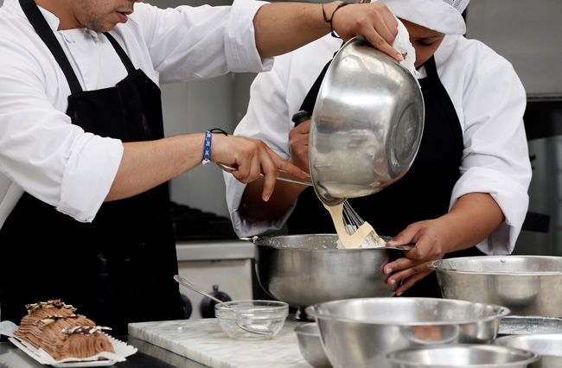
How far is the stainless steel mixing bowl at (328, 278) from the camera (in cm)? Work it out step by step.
Edges: (254, 261), (401, 254)
True size across the line of sight ≈ 23.9 cm
Apparent size = √((401 - 254)² + (261 - 254)²) = 147 px
Focal length ≈ 1340 px
Distance = focal length × true size / apparent size = 1340 × 23.9 / 147 = 217.9 cm
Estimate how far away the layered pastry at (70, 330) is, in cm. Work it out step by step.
Edges: (27, 305), (113, 353)
True size across the line of sight ≈ 14.9 cm
Apparent size = √((113 - 27)² + (353 - 305)²) = 98 px
Distance = focal length × true size / apparent size = 1340 × 14.9 / 98 = 203.7 cm
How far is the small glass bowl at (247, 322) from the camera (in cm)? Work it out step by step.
Edges: (215, 315), (287, 315)
True size across the line of sight ≈ 11.4 cm
Apparent size = 287 - 215 = 72 px
Distance = focal length × true size / apparent size = 1340 × 11.4 / 72 = 212.2 cm
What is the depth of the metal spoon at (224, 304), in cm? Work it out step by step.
Edges: (174, 276), (271, 336)
True size across the line of sight ≈ 18.0 cm
Apparent size = √((271 - 174)² + (336 - 276)²) = 114 px
Distance = focal length × true size / apparent size = 1340 × 18.0 / 114 = 211.6 cm
